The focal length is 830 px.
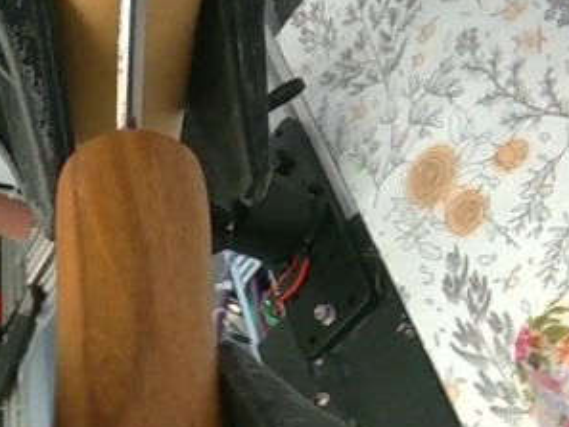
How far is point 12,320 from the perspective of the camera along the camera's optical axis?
1070 millimetres

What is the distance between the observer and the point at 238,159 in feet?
0.637

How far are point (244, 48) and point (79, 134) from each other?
4.2cm

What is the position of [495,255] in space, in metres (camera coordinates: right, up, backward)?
(0.108, -0.023, -0.477)

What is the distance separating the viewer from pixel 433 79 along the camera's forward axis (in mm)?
561

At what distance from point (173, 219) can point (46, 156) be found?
0.050 metres

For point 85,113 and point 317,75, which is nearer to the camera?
point 85,113

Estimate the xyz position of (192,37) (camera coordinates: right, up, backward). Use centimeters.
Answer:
(-2.2, 4.1, -19.3)

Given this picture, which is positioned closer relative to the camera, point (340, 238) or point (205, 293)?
point (205, 293)

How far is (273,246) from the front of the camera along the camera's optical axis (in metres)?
0.594

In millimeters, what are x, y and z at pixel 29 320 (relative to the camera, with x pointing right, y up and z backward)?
(-320, -135, -1006)

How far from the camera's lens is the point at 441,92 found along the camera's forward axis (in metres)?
0.553

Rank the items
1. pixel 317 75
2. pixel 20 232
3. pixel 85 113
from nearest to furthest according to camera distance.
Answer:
pixel 85 113 < pixel 317 75 < pixel 20 232

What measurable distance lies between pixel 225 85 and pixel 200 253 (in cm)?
6.7

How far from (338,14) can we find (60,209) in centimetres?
56.3

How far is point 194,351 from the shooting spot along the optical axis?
121 millimetres

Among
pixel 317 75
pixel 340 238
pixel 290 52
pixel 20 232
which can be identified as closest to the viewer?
pixel 340 238

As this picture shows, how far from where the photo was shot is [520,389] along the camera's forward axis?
43.5 cm

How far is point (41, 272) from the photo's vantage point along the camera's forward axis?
1054mm

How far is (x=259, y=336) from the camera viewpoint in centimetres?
61.7

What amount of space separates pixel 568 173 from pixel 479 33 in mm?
127

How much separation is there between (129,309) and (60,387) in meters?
0.015
